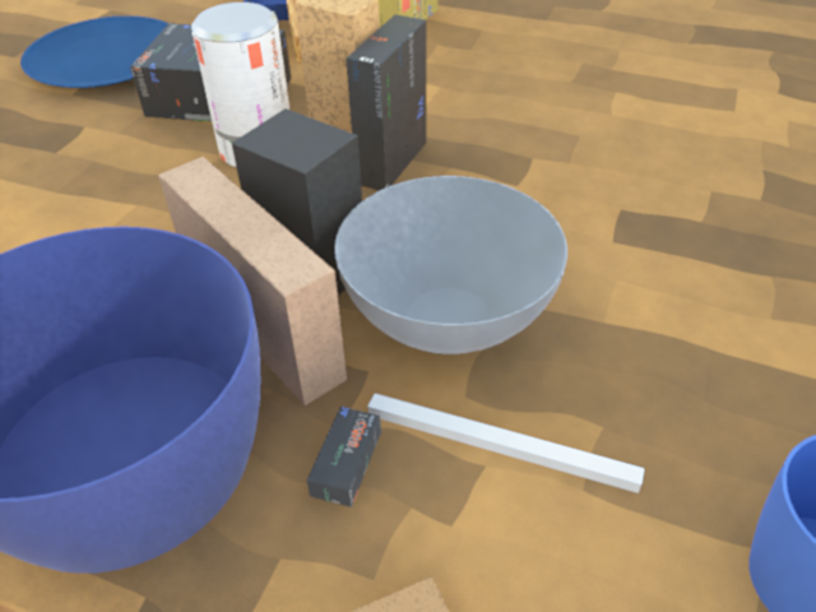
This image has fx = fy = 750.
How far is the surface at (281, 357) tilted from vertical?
0°
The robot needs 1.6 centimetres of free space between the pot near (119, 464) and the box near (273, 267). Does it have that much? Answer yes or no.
no
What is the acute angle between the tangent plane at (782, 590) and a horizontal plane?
83°
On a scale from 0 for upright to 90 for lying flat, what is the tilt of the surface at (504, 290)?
46°
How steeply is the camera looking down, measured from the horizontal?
44°
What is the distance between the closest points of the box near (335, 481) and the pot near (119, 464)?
3.5 centimetres
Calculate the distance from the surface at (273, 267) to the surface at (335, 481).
12.2 centimetres
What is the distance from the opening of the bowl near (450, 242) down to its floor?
6.6 centimetres
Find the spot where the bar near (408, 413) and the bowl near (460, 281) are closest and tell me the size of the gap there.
3.3 centimetres
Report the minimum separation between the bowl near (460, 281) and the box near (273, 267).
1.3 centimetres
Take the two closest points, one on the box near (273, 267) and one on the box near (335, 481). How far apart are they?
2.6 centimetres
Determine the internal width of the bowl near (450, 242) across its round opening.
14.1 centimetres
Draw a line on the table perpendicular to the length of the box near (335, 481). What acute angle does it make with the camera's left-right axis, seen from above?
18°
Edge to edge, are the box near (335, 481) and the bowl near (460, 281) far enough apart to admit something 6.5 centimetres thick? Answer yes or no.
no
